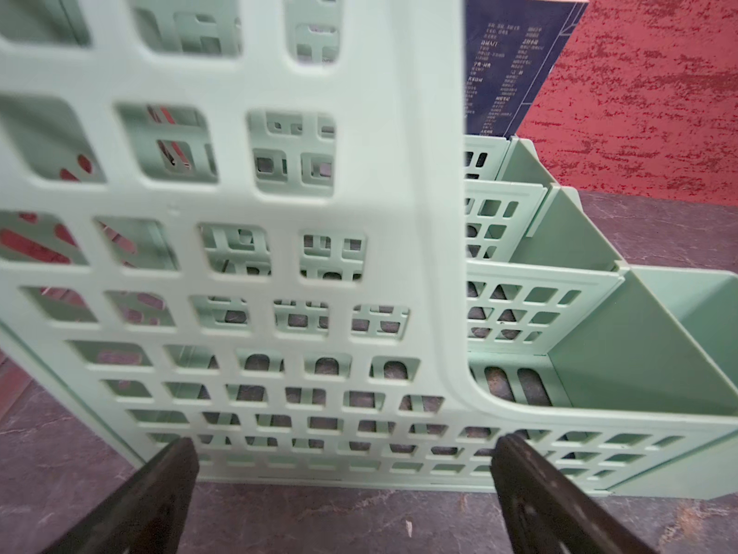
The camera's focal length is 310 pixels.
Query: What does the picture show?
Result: A pale green plastic rack with square holes and several compartments stands on a dark surface in front of a red textured background, with a dark blue printed item behind it and two dark gripper fingers at the bottom.
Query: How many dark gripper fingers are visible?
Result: Two
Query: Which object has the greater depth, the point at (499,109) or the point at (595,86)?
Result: the point at (595,86)
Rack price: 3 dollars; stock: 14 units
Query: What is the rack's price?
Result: 3 dollars
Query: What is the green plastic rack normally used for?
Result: Holding files or papers
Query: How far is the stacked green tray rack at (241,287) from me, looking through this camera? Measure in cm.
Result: 7.2cm
